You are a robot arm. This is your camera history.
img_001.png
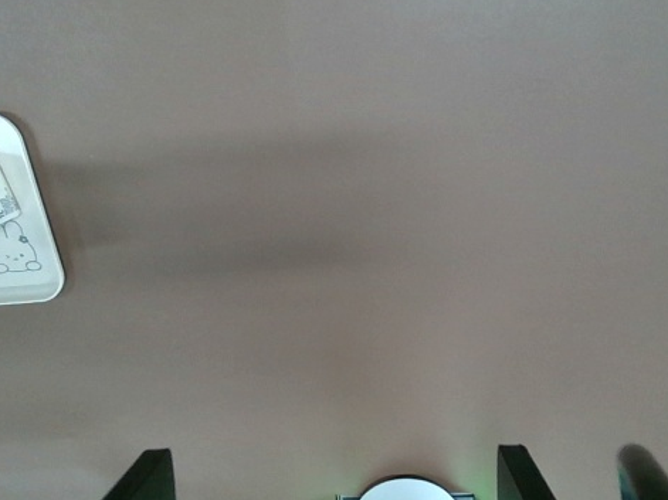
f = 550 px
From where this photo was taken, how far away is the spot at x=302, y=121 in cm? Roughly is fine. I'd estimate 58 centimetres.
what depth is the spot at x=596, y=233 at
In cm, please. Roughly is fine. 58 centimetres or so.
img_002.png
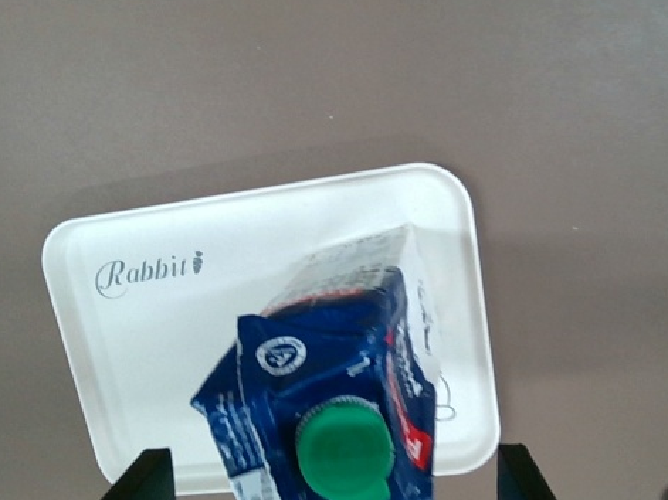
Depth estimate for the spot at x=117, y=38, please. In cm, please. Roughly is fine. 38 centimetres from the camera.
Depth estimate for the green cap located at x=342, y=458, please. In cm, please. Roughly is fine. I'd estimate 18 centimetres.
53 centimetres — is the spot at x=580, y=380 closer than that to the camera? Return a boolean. true
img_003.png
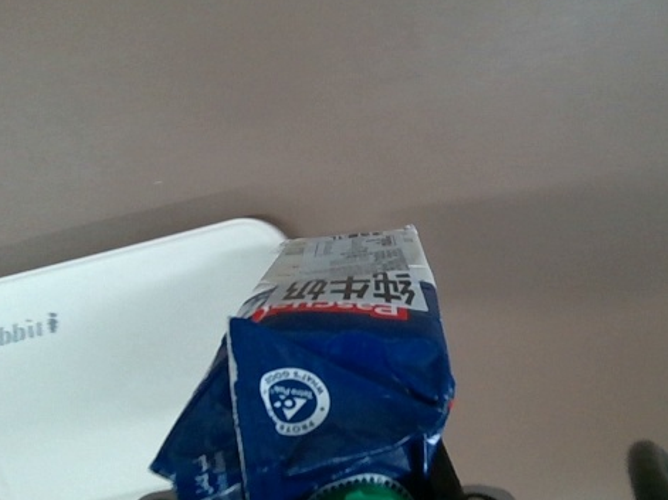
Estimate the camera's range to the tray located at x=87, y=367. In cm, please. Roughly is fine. Roughly 43 centimetres.
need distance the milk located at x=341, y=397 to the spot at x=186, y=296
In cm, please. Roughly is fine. The distance is about 32 centimetres.
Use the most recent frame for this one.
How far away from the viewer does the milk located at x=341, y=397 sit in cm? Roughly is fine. 11 centimetres, roughly.
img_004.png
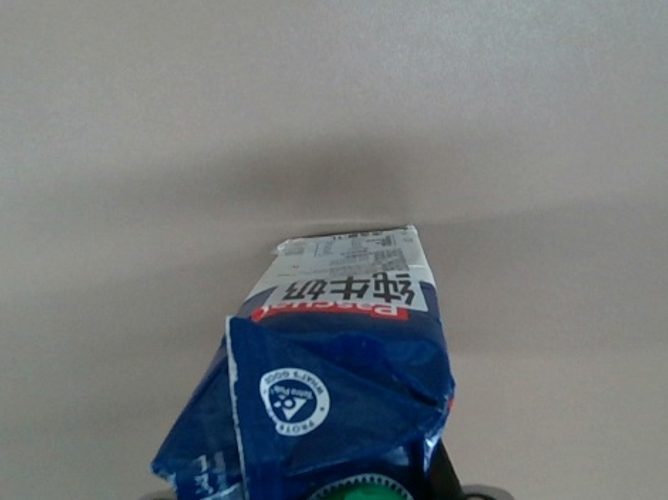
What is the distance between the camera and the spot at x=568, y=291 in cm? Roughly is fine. 30 centimetres from the camera.
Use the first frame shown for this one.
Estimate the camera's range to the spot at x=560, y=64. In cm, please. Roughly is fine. Approximately 53 centimetres.
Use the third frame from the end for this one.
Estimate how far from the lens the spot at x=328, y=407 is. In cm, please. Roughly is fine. Roughly 18 centimetres from the viewpoint.
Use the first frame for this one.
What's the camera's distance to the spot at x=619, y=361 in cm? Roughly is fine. Roughly 63 centimetres from the viewpoint.
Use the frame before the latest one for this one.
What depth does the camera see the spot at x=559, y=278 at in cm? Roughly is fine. Around 41 centimetres.
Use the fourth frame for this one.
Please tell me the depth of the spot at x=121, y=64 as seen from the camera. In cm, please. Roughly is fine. 29 centimetres.
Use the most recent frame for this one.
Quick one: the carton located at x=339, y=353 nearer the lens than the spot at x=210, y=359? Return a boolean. true
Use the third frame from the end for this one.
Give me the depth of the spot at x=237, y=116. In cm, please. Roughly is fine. Estimated at 37 centimetres.
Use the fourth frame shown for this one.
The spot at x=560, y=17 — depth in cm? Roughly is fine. It's roughly 27 centimetres from the lens.
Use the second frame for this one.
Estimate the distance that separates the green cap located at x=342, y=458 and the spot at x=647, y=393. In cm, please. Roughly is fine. About 28 centimetres, straight-line.
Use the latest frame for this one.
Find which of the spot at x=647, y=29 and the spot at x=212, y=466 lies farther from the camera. The spot at x=647, y=29, it's more distant.
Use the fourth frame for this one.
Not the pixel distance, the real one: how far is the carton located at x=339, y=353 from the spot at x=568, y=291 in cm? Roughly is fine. They're about 20 centimetres apart.
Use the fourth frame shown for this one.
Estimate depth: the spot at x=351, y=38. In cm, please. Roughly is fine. 28 centimetres, roughly.
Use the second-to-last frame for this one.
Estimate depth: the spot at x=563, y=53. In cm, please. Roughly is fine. It's roughly 37 centimetres from the lens.
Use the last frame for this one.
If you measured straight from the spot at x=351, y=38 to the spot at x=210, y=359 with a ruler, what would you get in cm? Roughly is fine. That's roughly 20 centimetres.
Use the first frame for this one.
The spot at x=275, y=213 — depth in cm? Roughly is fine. It's roughly 61 centimetres from the lens.
